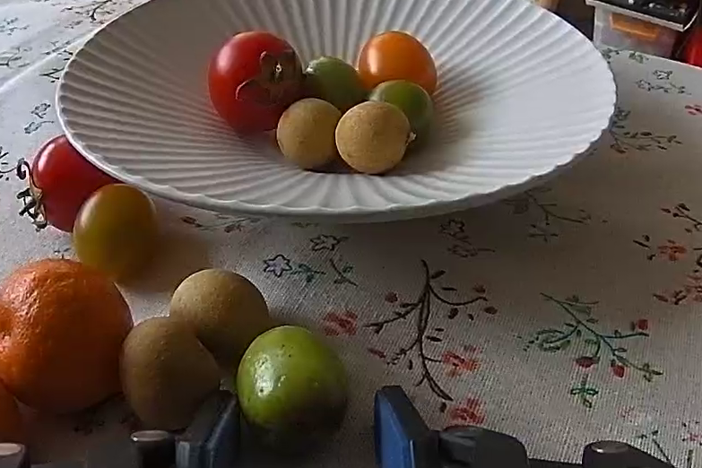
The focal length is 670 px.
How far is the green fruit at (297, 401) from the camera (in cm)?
15.1
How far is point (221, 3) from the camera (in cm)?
29.9
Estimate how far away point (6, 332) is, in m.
0.154
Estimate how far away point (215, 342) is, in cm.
16.7
